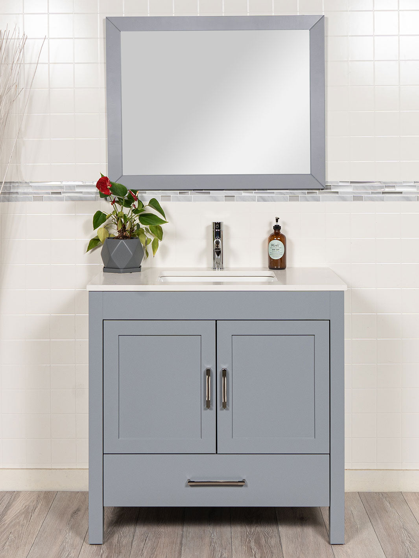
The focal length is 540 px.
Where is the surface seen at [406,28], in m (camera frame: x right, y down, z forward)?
(0.83, -1.06, 2.27)

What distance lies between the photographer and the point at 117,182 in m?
2.32

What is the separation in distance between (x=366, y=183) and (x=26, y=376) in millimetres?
1718

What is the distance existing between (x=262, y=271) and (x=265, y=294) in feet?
1.22

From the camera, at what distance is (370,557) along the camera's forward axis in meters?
1.88

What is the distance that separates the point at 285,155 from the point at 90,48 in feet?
3.10

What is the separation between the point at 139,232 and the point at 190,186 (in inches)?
12.1

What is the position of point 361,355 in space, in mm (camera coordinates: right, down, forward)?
(671, 335, 2369)

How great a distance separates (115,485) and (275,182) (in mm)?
1366

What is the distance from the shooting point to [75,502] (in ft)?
7.53

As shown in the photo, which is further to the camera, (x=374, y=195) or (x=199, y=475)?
(x=374, y=195)

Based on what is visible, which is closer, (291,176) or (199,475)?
(199,475)

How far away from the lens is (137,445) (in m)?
1.91

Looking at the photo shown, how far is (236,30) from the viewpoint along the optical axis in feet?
7.41

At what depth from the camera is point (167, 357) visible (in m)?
1.90

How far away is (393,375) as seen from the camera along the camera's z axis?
237cm

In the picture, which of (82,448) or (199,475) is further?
(82,448)

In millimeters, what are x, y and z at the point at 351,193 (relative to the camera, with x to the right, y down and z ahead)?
(614, -372, 2330)

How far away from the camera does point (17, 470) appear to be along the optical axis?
94.7 inches

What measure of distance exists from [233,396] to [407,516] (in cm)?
92

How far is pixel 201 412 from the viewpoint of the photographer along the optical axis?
1907 mm
